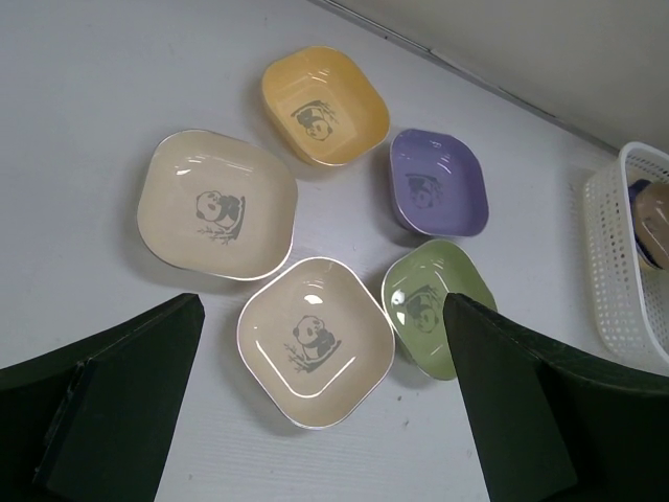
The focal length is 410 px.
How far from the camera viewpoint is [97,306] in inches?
13.74

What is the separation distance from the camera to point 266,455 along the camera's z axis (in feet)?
1.218

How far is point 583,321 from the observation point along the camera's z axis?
594 mm

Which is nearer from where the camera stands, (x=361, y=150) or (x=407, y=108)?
(x=361, y=150)

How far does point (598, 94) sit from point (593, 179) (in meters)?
0.150

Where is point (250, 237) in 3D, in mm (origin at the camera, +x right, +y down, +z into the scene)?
(-89, -19, 419)

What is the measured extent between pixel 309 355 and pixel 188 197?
0.198m

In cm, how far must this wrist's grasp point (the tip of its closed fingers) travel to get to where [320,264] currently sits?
26.9

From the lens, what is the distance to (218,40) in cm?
47.2

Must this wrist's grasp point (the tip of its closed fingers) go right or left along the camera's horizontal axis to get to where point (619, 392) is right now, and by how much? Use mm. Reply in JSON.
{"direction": "right", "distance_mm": 48}

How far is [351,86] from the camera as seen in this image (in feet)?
1.663

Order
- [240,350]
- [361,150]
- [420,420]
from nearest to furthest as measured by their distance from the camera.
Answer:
[240,350], [420,420], [361,150]

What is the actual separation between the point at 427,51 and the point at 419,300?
0.393 metres

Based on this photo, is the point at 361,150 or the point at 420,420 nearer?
the point at 420,420

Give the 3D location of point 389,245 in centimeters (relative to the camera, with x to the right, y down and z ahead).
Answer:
(6.2, -1.4, 49.0)

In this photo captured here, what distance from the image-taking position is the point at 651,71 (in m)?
0.626

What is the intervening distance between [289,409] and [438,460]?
180mm

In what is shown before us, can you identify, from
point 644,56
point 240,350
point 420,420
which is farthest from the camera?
point 644,56

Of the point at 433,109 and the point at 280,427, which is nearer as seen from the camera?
the point at 280,427

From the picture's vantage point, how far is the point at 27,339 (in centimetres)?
32.3

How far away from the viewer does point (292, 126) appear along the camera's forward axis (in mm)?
478

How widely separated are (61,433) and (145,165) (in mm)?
372

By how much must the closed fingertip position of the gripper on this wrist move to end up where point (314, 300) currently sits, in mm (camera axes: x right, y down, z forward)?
(-19, 29, 279)

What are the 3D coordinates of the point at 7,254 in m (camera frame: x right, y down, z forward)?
(-0.272, -0.002, 0.333)

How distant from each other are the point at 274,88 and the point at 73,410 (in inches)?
17.51

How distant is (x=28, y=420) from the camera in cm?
6.7

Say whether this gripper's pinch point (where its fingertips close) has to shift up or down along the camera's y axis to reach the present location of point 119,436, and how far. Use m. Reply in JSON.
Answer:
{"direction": "down", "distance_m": 0.026}
